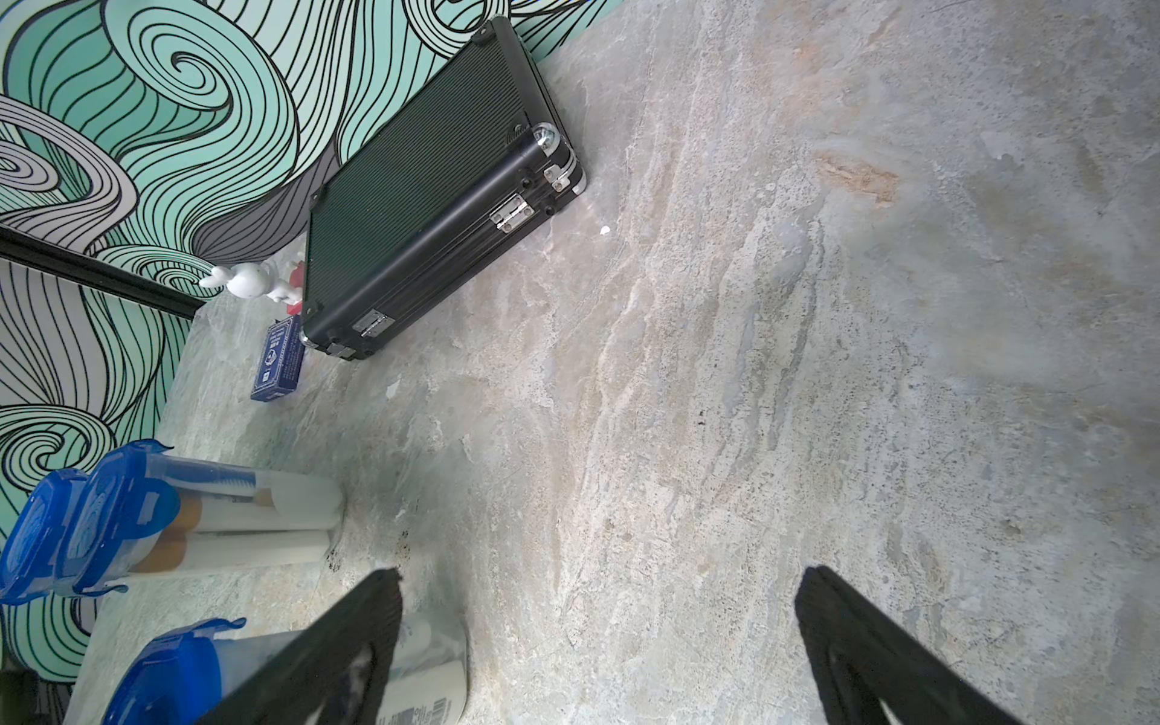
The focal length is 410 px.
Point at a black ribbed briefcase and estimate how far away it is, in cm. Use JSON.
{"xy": [469, 170], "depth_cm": 33.5}
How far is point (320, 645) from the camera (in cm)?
7.3
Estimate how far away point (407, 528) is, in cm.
32.6
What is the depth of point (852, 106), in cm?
26.8
